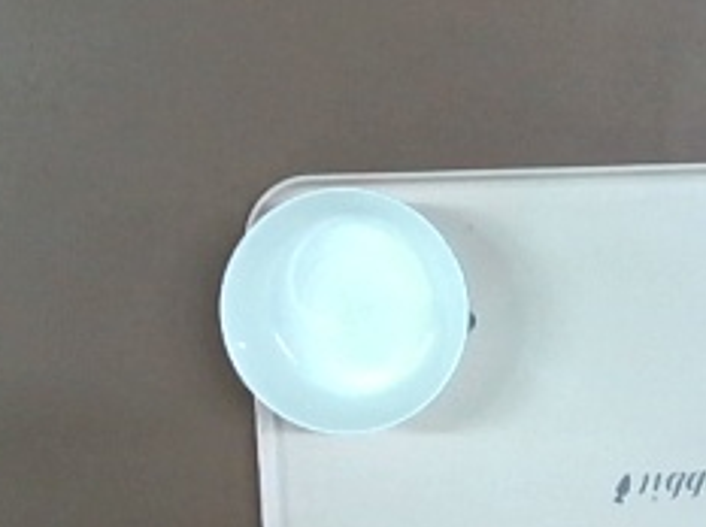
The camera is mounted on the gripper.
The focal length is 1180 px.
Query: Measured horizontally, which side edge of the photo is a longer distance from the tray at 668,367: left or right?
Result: left
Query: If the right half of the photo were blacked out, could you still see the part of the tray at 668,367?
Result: no
